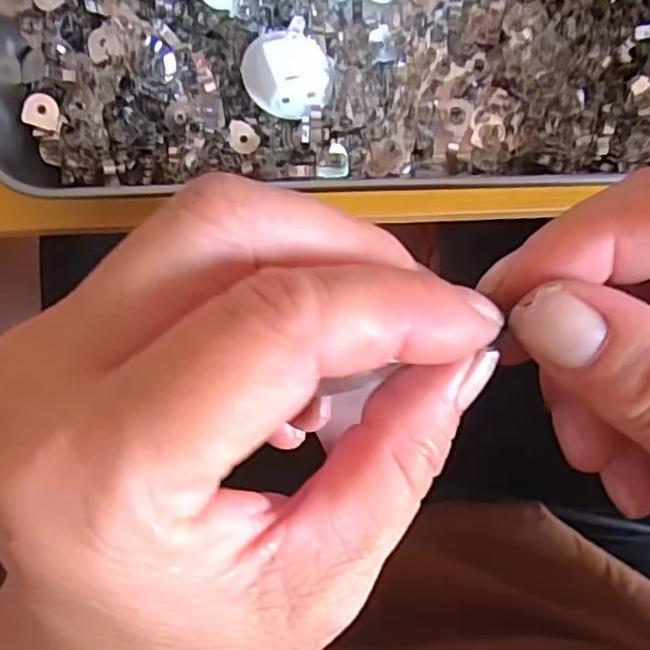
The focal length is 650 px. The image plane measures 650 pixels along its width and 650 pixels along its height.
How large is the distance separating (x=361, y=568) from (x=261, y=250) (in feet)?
0.191

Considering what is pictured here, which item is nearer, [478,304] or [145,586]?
[145,586]

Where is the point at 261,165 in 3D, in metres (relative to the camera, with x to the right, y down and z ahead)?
(-0.023, -0.058, 0.236)

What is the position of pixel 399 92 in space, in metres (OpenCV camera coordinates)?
(0.028, -0.087, 0.243)

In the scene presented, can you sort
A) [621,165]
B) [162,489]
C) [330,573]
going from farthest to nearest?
1. [621,165]
2. [330,573]
3. [162,489]

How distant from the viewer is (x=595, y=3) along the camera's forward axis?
0.231 metres

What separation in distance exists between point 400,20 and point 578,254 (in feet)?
0.530

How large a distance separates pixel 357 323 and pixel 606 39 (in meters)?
0.193

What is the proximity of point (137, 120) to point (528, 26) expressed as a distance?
0.483 ft

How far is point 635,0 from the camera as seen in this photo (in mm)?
226

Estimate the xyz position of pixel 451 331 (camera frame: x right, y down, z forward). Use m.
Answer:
(0.021, 0.001, 0.106)

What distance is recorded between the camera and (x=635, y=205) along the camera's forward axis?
118mm

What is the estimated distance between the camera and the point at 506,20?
24.0cm

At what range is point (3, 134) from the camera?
8.77 inches

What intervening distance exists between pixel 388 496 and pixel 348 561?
13mm

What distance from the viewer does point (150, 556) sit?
89 mm

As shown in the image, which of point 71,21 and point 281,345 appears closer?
point 281,345

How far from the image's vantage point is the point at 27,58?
23.2 cm

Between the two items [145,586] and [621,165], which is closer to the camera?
[145,586]

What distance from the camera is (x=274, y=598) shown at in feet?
0.357

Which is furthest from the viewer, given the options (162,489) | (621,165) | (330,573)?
(621,165)

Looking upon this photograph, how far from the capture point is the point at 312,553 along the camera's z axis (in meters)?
0.111

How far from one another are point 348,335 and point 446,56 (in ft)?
0.605
